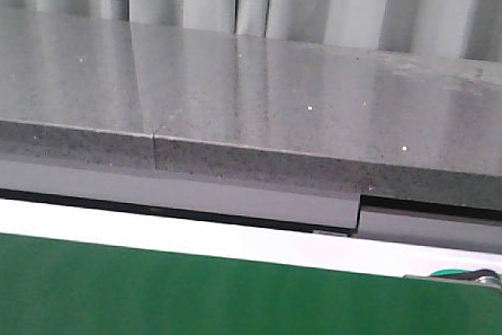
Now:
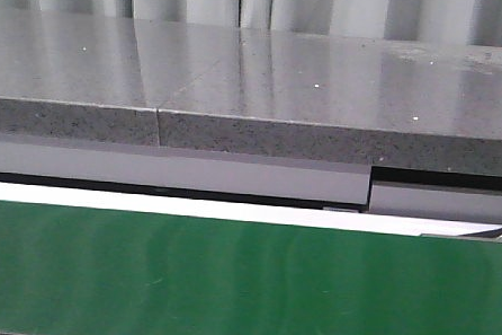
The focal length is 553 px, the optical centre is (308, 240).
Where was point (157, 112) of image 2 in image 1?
[153, 138]
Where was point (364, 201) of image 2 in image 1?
[353, 225]
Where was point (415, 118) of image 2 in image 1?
[404, 149]
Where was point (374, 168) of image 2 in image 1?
[363, 196]
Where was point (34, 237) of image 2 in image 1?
[34, 274]
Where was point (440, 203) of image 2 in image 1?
[426, 230]
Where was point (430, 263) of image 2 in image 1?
[412, 307]
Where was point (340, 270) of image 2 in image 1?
[326, 313]
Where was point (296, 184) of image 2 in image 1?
[287, 208]
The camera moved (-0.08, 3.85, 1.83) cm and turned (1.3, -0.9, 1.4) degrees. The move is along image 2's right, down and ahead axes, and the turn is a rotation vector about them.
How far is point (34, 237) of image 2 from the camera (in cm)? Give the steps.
Match in image 1: (34, 274)
Lens distortion: small
Corrected for the turn = (34, 274) rotated by (-1.3, 0.9, -1.4) degrees = (45, 293)
Shift in y = 293 − 237 = 56 px
Pixels from centre = 293 − 240 = 53 px
Depth = (focal length × move down − pixels from centre × move ahead) / shift = (553 × 3.85 − 53 × 1.83) / 56 = (2129.05 − 96.99) / 56 = 2032.06 / 56 = 36.3 cm
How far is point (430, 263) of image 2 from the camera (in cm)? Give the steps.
Match in image 1: (412, 307)
Lens distortion: small
Corrected for the turn = (412, 307) rotated by (-1.3, 0.9, -1.4) degrees = (423, 317)
Shift in y = 317 − 263 = 54 px
Pixels from centre = 317 − 240 = 77 px
Depth = (focal length × move down − pixels from centre × move ahead) / shift = (553 × 3.85 − 77 × 1.83) / 54 = (2129.05 − 140.91) / 54 = 1988.14 / 54 = 36.8 cm
